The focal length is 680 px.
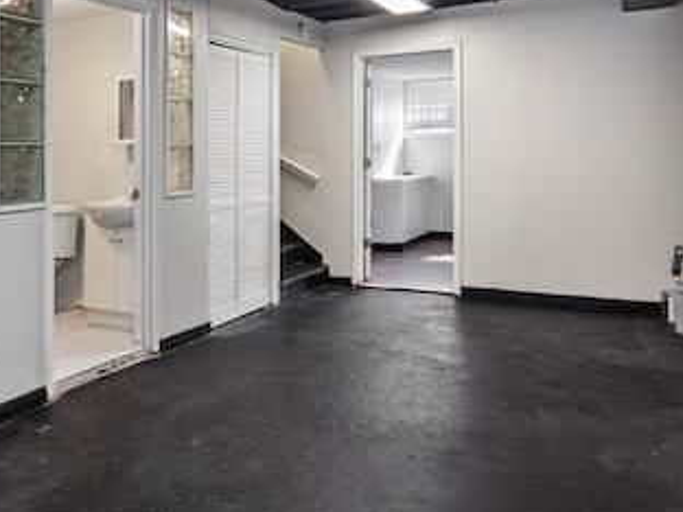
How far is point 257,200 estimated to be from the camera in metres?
5.54

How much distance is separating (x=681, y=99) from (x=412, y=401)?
138 inches

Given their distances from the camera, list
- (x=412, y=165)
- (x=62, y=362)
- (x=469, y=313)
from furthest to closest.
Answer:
(x=412, y=165), (x=469, y=313), (x=62, y=362)

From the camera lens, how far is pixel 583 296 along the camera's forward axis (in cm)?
606

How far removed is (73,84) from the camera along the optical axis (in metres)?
5.32

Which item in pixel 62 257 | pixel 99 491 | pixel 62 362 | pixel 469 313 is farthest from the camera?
pixel 469 313

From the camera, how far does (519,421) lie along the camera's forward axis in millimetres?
3580

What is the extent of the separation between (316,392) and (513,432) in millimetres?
992

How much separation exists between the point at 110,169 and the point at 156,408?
254cm

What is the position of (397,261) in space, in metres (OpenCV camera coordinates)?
(0.62, 0.04, 8.51)

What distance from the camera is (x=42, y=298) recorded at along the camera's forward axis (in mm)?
3333

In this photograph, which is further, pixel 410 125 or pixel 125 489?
pixel 410 125

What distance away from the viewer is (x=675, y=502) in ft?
9.42

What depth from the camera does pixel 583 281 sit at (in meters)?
6.06

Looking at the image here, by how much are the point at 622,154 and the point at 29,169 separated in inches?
181

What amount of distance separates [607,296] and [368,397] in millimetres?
2987

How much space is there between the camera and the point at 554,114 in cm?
599

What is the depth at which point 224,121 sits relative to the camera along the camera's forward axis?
16.4ft

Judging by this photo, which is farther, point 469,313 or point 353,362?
point 469,313

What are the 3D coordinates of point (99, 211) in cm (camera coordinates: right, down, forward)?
(-173, -32, 463)

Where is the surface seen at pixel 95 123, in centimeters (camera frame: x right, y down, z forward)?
(-205, -110, 531)

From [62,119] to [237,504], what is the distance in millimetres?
4024

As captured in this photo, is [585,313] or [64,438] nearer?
[64,438]
